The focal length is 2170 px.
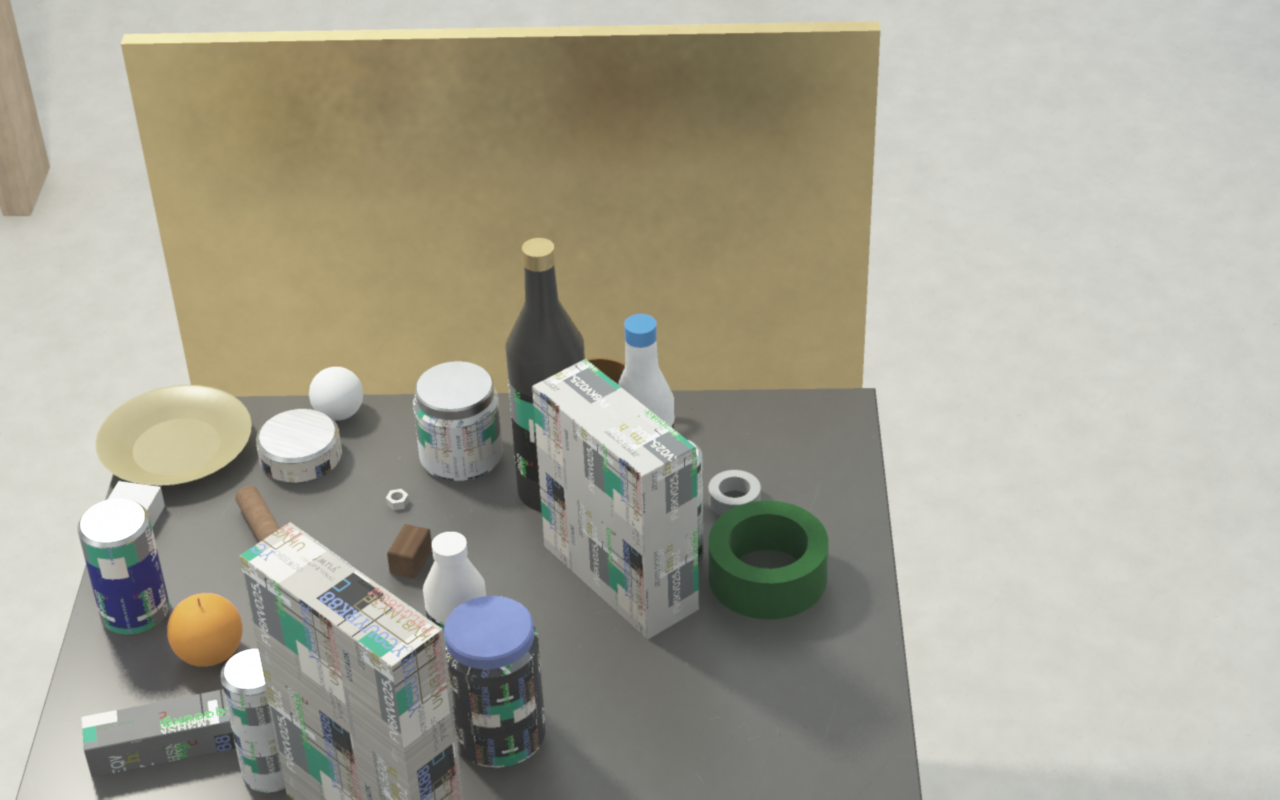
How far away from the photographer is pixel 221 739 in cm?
193.5

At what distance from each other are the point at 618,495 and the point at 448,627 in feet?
0.68

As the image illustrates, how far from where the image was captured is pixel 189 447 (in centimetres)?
226.4

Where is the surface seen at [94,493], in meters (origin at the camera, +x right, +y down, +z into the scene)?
(-0.898, 0.154, 3.565)

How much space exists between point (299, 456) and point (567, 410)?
360 mm

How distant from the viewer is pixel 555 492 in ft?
6.78

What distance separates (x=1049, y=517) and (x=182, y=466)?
5.461ft

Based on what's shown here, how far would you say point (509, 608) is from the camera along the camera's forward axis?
187.6cm

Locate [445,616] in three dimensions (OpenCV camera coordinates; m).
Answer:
(-0.171, 0.191, 1.909)

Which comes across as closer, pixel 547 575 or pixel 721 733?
pixel 721 733

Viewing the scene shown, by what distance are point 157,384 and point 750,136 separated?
1.70m

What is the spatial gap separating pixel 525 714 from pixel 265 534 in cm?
38.8

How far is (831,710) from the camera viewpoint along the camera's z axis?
196.4 centimetres

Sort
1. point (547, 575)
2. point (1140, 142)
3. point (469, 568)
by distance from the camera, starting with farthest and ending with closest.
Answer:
point (1140, 142), point (547, 575), point (469, 568)

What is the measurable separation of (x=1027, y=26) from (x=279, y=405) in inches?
108.12

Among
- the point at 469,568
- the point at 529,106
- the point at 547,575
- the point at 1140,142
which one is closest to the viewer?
the point at 469,568

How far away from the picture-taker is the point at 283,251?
2.51m

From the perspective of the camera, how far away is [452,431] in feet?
7.11

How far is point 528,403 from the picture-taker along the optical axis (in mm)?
2090

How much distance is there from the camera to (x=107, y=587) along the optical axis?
2017 mm

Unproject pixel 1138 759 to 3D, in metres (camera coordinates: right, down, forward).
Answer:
(0.706, 0.509, 3.069)
